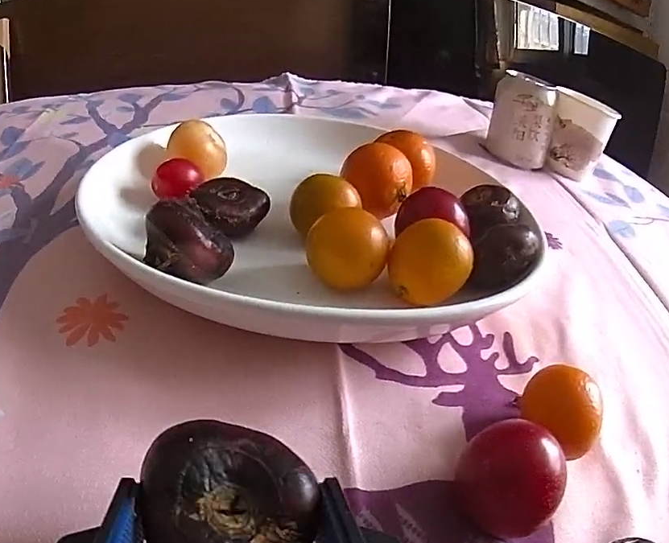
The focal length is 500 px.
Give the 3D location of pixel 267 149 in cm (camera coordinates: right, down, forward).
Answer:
(-4.6, -9.1, 35.7)

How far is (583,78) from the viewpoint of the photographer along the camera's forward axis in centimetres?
127.4

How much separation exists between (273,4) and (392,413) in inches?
43.03

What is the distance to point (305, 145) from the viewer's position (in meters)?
0.369

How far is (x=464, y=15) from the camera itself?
1058mm

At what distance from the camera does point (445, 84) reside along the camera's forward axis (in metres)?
1.135

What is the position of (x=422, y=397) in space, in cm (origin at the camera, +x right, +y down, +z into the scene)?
(3.6, 4.9, 19.2)

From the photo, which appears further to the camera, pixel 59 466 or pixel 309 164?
pixel 309 164

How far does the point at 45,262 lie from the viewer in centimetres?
23.0

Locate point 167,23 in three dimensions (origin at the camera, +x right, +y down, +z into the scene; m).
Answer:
(-0.337, -0.581, 0.984)

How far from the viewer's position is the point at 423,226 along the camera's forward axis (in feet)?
0.722

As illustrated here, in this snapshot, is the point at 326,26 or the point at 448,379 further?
the point at 326,26

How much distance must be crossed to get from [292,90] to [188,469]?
1.607ft

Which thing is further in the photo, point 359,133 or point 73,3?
point 73,3

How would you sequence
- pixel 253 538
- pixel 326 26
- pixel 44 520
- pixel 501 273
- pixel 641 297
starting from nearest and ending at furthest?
pixel 253 538 → pixel 44 520 → pixel 501 273 → pixel 641 297 → pixel 326 26

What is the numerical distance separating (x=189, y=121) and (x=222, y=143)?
0.026 metres

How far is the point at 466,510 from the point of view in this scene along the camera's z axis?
145 millimetres

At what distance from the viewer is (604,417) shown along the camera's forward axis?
20.2 centimetres

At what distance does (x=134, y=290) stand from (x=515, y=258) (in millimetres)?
178

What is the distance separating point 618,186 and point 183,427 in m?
0.530

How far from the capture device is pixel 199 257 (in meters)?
0.196

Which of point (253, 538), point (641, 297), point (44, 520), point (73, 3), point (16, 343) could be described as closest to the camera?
point (253, 538)

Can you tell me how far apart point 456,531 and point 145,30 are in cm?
113.6
